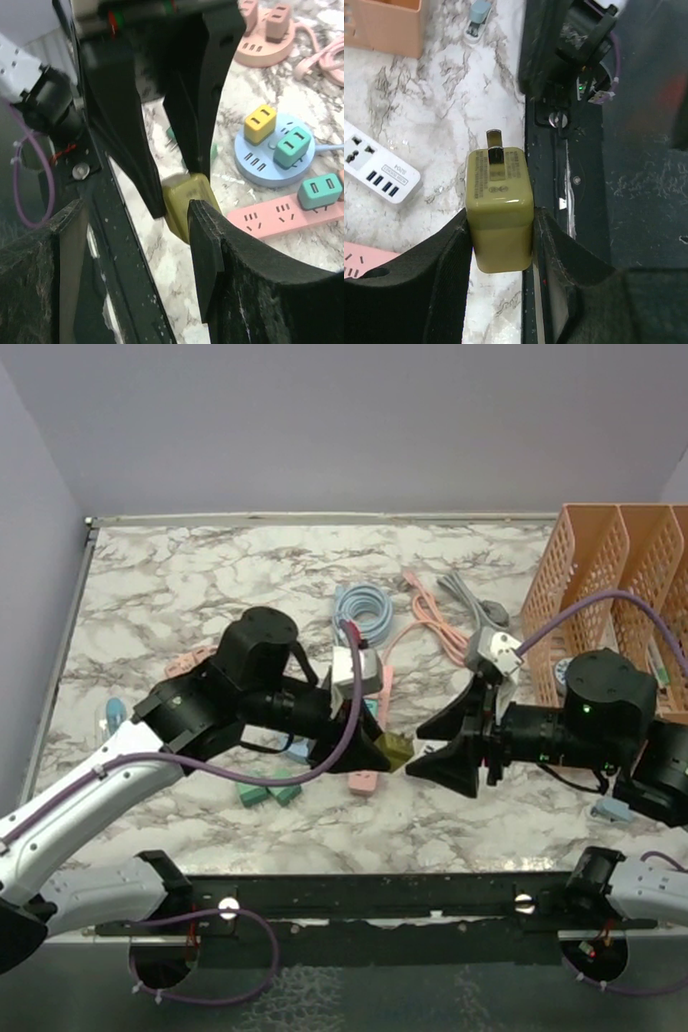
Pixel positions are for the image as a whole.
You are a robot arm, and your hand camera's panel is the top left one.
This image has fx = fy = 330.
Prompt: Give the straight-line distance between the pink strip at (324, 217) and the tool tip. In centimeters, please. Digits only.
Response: 34.1

